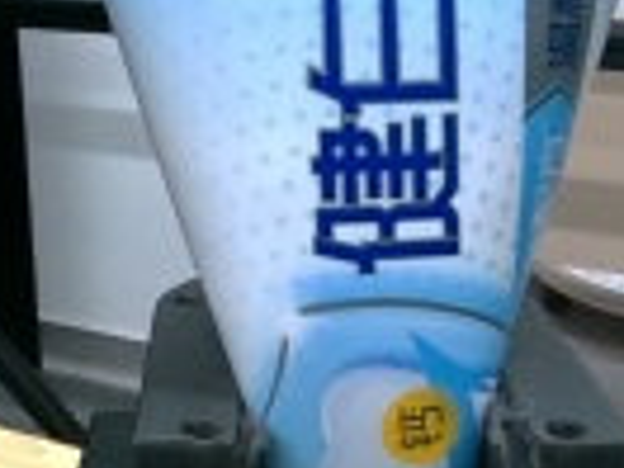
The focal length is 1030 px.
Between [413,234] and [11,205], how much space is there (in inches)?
62.42

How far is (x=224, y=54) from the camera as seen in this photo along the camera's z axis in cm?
7.5

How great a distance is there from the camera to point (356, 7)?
0.075 metres

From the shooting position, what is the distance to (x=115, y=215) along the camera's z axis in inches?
63.84

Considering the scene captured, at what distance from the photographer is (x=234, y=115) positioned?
7.6 cm

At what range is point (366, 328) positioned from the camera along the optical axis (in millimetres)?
78

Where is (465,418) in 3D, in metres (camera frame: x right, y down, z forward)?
(0.012, 0.015, 0.081)

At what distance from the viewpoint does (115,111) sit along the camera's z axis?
1.556 metres

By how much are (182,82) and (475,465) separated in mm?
38

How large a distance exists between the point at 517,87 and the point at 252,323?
2.7 cm

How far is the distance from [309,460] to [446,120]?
0.028 m

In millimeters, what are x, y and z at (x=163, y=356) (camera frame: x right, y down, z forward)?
(-13, 10, 86)

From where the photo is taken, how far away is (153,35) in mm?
77

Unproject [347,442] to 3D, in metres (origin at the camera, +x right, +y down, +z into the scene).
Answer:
(0.003, 0.016, 0.080)

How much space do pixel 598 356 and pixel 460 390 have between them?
1799 mm

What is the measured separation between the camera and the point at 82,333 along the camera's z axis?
1.714 m

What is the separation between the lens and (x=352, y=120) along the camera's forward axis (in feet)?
0.249
